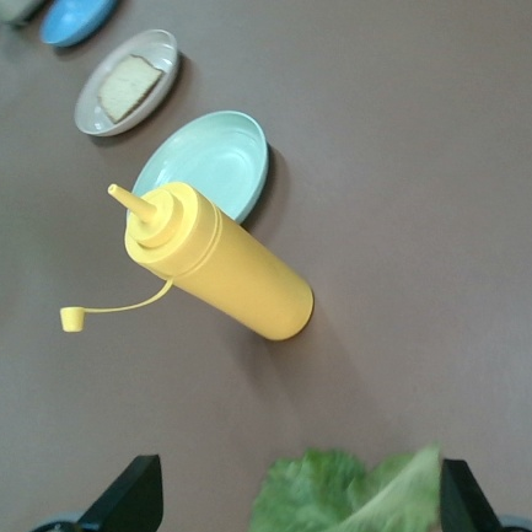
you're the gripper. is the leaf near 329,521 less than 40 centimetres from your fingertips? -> yep
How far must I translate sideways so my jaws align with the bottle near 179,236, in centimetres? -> left by 8.4 centimetres
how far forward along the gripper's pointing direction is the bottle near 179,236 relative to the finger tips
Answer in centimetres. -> approximately 13.9 centimetres
